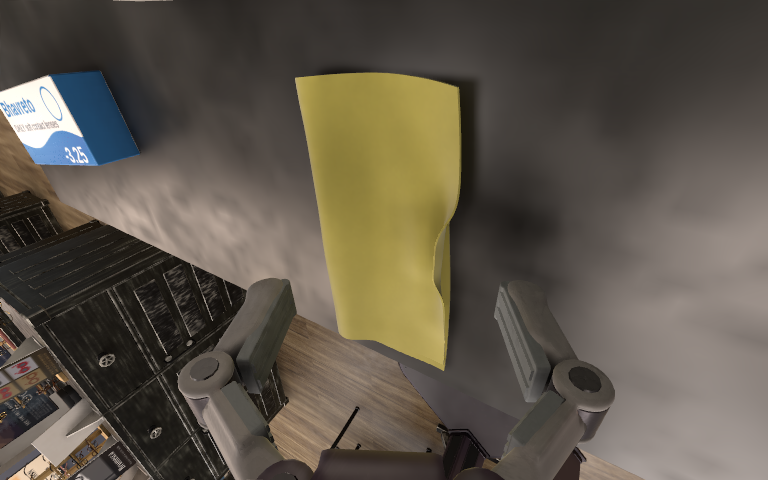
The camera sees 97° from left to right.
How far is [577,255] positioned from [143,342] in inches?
73.91

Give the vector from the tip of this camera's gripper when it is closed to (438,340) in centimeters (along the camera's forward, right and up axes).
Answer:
(4.1, 2.2, -2.8)

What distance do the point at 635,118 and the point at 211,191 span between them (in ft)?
0.666

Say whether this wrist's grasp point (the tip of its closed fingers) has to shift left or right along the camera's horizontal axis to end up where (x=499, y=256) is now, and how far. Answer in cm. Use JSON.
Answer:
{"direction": "right", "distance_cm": 4.0}

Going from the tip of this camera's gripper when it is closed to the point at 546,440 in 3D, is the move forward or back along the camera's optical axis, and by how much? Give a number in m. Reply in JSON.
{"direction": "back", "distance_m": 0.050}

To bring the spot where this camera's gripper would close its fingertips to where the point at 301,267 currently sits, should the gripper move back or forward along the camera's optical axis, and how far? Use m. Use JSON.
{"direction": "forward", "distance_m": 0.074}

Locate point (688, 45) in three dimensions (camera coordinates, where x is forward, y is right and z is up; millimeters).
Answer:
(76, 69, 44)

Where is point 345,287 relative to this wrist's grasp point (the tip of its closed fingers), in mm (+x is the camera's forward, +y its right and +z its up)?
(48, -22, -4)

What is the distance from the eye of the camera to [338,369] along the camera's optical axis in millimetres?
2079

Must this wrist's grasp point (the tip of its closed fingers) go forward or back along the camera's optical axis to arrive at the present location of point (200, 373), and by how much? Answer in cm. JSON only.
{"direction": "back", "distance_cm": 3.5}

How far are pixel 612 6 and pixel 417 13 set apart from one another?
0.165ft

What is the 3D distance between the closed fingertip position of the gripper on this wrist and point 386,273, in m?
0.039

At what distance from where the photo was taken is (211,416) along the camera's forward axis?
0.257ft

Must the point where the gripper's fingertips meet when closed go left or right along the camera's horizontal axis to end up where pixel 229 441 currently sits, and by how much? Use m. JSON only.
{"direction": "left", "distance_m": 0.036}

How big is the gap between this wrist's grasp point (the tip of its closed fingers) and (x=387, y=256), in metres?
0.035

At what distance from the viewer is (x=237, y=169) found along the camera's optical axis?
0.589ft

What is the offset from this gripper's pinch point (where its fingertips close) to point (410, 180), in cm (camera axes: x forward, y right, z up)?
(0.9, 0.7, 4.2)

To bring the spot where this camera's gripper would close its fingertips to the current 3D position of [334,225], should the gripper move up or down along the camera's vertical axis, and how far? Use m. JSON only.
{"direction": "up", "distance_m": 0.026}

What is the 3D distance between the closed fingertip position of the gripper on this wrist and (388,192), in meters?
0.042

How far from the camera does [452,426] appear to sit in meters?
1.289
